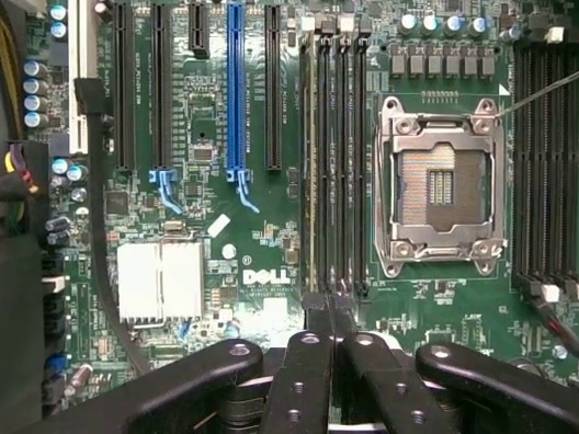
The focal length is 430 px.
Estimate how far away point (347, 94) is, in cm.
24.3
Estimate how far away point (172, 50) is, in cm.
23.9
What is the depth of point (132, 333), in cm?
23.5
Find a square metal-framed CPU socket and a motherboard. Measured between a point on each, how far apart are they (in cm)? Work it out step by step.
Square metal-framed CPU socket: at (440, 162), depth ≈ 24.5 cm
Motherboard: at (313, 86), depth ≈ 23.8 cm
Difference across the image ≈ 8.4 cm
Depth difference = 24.5 - 23.8 = 0.7 cm
Distance = √(difference across the image² + depth difference²) = √(8.4² + 0.7²) = 8.4 cm
